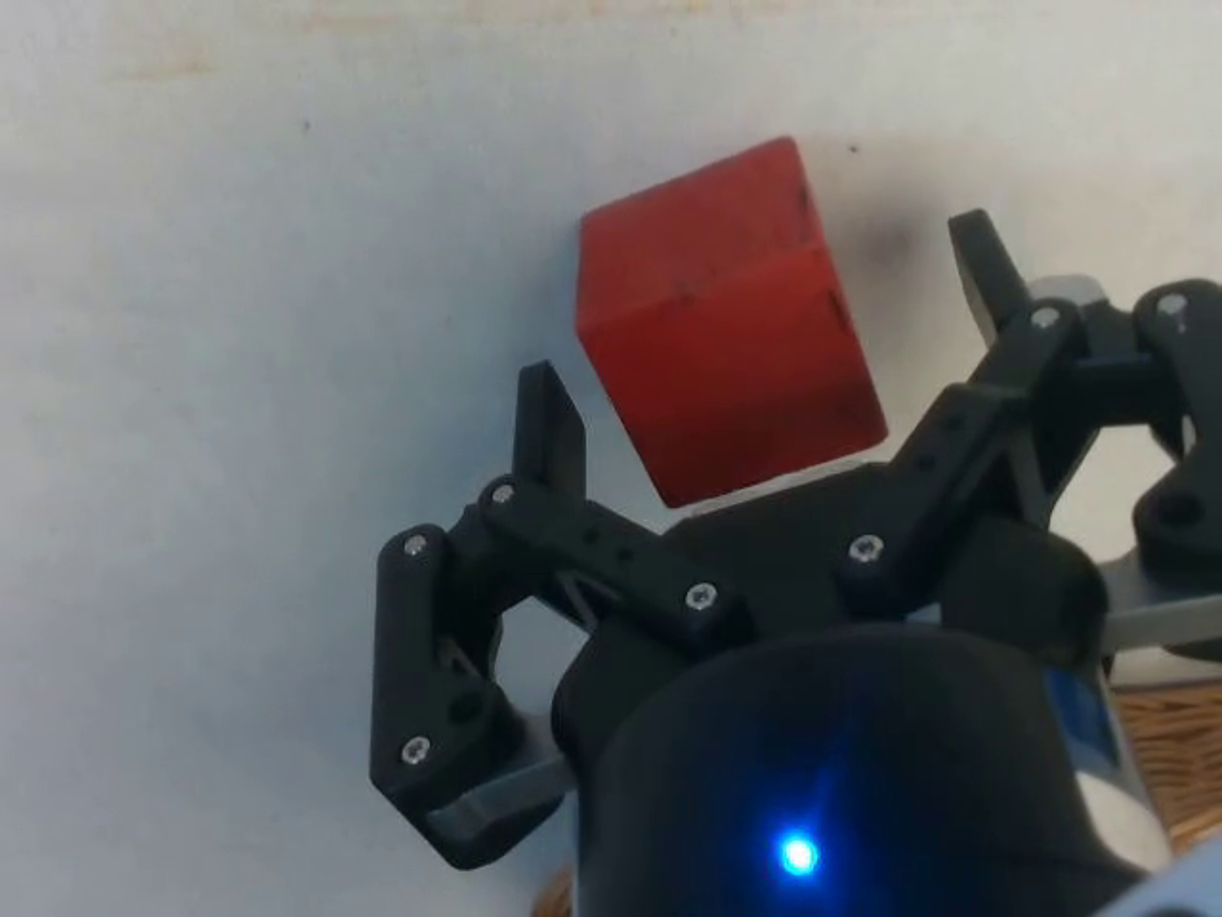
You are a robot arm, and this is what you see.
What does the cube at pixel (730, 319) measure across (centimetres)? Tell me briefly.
The cube at pixel (730, 319) is roughly 4.8 cm across.
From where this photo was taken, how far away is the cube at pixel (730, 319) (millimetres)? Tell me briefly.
Measured from the camera, the cube at pixel (730, 319) is 212 mm away.
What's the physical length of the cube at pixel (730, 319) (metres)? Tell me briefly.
In real life, the cube at pixel (730, 319) is about 0.067 m long.
